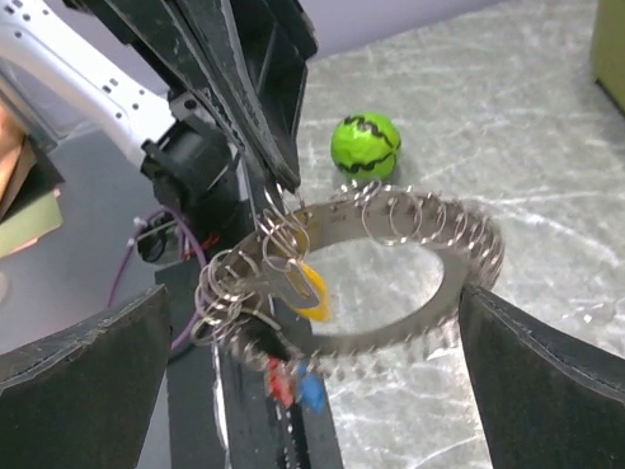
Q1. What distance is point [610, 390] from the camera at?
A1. Depth: 0.071 metres.

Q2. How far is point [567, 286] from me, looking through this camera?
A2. 0.478 metres from the camera.

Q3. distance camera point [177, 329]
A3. 0.545 metres or so.

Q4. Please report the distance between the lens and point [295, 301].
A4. Roughly 0.194 metres.

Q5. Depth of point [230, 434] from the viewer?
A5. Estimated at 0.469 metres.

